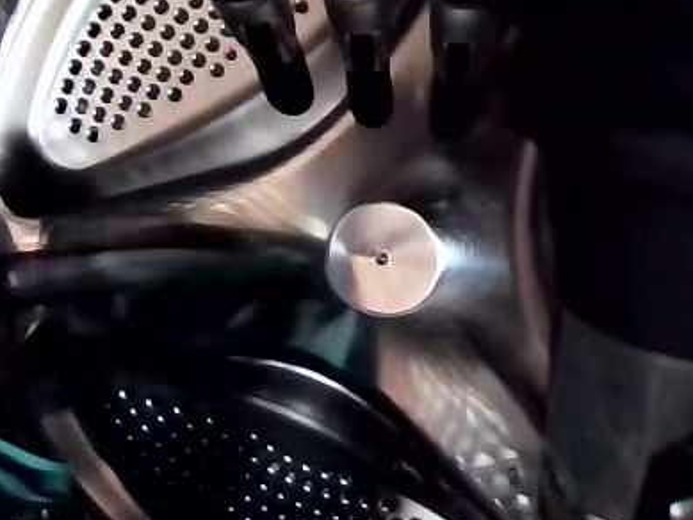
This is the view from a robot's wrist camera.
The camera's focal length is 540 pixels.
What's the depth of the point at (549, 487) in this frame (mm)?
Close to 100 mm.
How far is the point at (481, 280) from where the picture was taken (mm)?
About 174 mm.
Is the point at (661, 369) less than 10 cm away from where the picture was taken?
yes
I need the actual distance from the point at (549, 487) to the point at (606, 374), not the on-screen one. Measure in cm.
Roughly 3.5 cm.
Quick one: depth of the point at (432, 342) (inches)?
Somewhere near 7.3 in.
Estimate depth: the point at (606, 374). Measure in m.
That's 0.077 m.
